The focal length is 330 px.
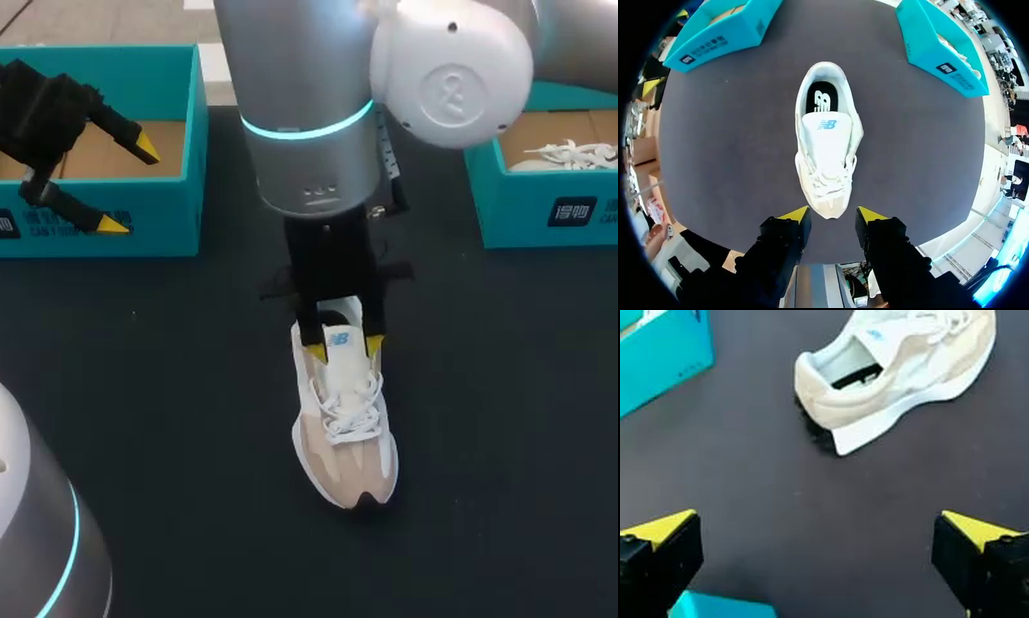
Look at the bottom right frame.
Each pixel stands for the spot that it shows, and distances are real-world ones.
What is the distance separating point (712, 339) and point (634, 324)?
14.00 inches

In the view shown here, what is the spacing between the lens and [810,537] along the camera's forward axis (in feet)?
1.179

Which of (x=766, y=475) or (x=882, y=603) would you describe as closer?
(x=882, y=603)

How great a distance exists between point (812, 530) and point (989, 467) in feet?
0.676

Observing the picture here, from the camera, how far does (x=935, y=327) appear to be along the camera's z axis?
1.065ft

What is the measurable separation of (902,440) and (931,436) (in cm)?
3.5

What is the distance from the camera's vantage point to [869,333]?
32.7 centimetres

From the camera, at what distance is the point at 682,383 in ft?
1.778

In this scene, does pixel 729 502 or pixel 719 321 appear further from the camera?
pixel 719 321

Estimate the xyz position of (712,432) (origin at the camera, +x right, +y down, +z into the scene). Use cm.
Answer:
(-16.6, -4.3, 46.9)

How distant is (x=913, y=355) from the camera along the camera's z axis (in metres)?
0.315

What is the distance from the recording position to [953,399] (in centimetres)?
37.9

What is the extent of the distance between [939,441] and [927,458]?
1.03 inches

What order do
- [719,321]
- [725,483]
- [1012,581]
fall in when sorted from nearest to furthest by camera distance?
[1012,581]
[725,483]
[719,321]

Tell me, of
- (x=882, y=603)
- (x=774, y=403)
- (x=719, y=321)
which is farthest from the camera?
(x=719, y=321)

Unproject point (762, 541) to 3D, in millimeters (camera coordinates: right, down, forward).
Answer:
(-71, 91, 373)

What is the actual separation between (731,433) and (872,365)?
0.220 meters

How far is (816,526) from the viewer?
0.363m

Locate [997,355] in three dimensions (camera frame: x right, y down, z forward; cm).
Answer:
(23.6, -13.5, 38.4)

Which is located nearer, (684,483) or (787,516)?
(787,516)

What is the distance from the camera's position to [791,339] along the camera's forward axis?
509 millimetres

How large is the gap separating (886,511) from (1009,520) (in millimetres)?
133

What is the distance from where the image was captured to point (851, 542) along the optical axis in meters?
0.345
